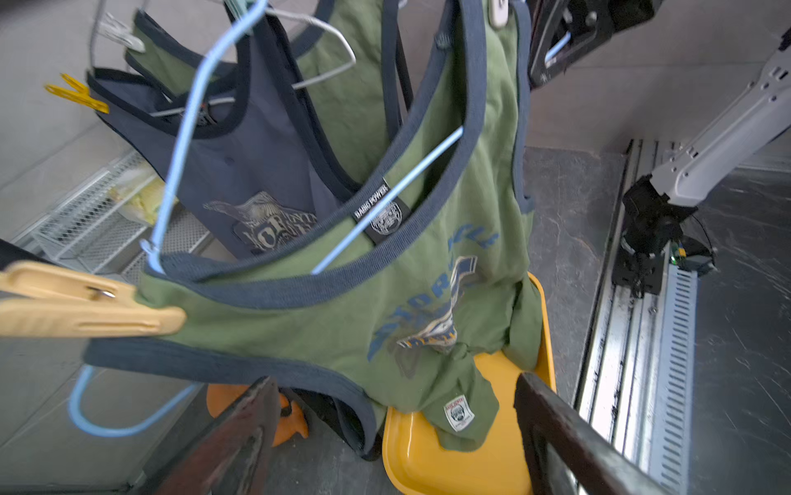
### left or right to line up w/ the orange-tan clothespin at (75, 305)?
left

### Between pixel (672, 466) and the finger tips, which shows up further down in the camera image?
pixel (672, 466)

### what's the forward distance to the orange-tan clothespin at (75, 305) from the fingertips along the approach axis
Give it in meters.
0.027 m

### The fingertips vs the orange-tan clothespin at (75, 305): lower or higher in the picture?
lower

